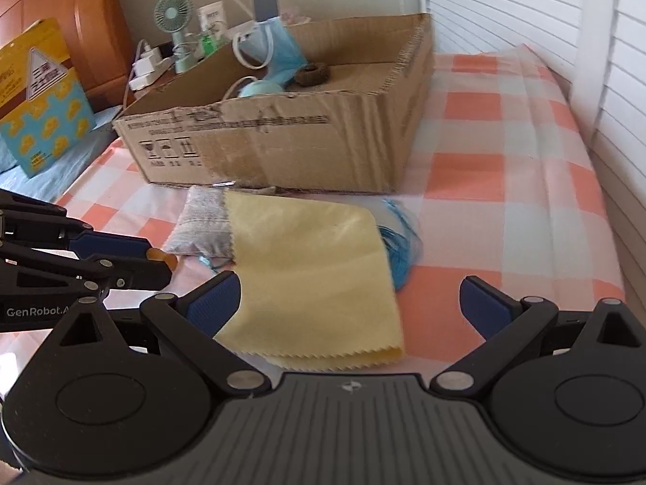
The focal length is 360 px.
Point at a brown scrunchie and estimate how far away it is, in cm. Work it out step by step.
Location: (311, 75)
Endpoints: (293, 78), (329, 71)
Size in the image = √((329 − 293)² + (78 − 71)²) = 37 px
Actual size ≈ 4.1 cm
Depth = focal length × actual size / size in the image = 360 × 4.1 / 37 = 39.9 cm
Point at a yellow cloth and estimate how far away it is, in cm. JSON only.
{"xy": [319, 305], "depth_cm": 16.6}
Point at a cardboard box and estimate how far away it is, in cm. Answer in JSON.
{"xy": [343, 133], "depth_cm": 21.2}
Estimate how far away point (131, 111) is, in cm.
28.1
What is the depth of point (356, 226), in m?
0.206
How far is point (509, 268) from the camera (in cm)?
17.9
